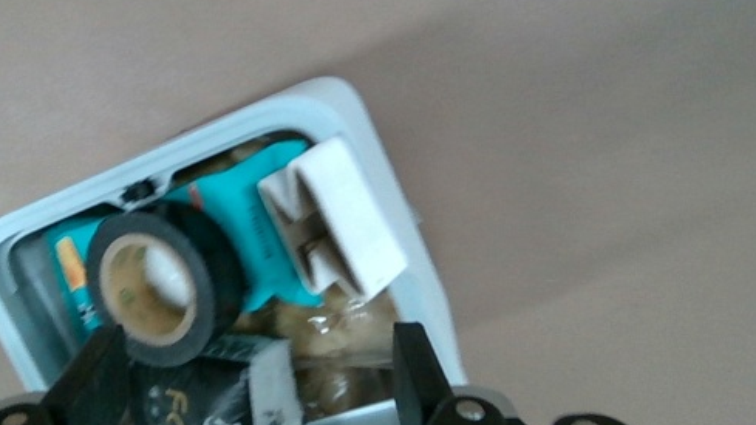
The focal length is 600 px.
the black packet at (252, 374) gripper-relative location = 0.6 cm left; 3.6 cm down; 4.9 cm forward.
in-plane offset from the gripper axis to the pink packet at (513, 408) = Not in this picture.
